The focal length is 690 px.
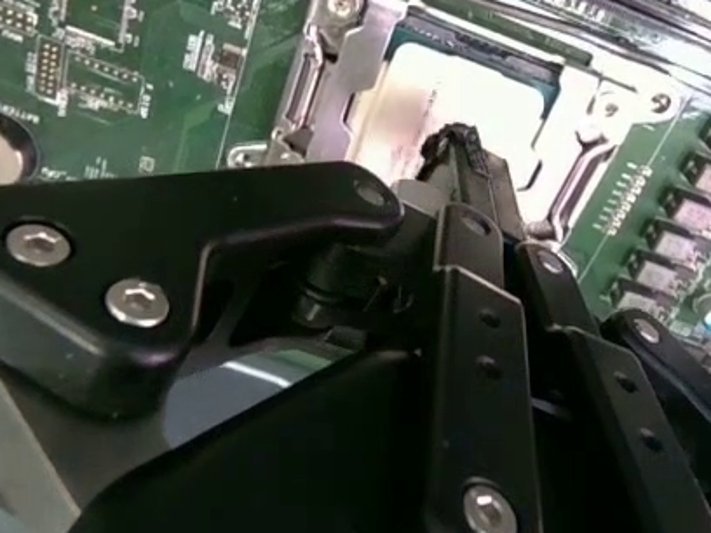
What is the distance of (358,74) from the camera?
0.166 meters

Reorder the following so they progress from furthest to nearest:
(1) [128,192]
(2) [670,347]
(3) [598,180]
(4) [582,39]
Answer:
(3) [598,180] → (4) [582,39] → (2) [670,347] → (1) [128,192]

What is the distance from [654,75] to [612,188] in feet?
0.106

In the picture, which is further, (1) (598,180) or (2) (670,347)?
(1) (598,180)

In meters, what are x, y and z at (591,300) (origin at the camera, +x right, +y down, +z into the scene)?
(0.070, 0.010, 0.200)

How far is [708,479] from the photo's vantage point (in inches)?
3.91

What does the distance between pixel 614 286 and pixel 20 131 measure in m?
0.172

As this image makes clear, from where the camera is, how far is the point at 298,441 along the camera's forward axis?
0.239 ft

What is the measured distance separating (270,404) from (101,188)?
0.113 ft

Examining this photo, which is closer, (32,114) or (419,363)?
(419,363)

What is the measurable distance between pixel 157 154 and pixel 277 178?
101 millimetres

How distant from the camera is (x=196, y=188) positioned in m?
0.095

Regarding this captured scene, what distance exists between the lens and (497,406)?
0.077m

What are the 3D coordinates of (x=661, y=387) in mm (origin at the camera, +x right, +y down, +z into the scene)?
(49, 19, 107)

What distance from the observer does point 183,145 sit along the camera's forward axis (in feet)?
0.628

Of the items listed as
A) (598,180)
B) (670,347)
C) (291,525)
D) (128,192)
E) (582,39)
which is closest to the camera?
(291,525)

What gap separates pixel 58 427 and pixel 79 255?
18 millimetres

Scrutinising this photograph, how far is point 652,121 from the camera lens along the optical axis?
6.61 inches

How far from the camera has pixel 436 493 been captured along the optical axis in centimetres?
6.3

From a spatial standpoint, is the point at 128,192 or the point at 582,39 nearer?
the point at 128,192

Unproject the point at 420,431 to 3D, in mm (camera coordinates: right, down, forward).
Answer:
(7, 17, 73)

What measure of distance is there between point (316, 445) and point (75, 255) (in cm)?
3.3

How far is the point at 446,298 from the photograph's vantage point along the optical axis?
0.303 feet
